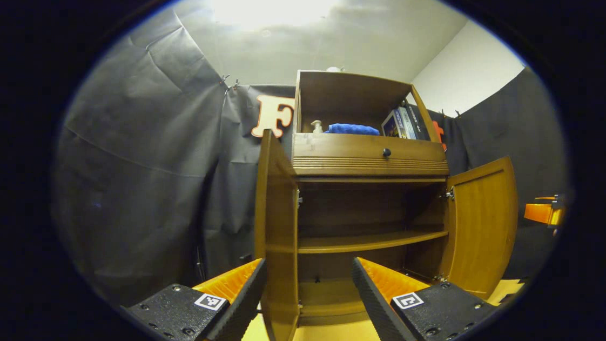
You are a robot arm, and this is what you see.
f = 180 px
[request] Depth estimate for the wooden shoe cabinet at (x=366, y=161), please. I need it in cm. Round it. Say it as you would aloud.
[reply] Forty-five centimetres
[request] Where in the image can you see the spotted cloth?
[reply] No spotted cloth in view
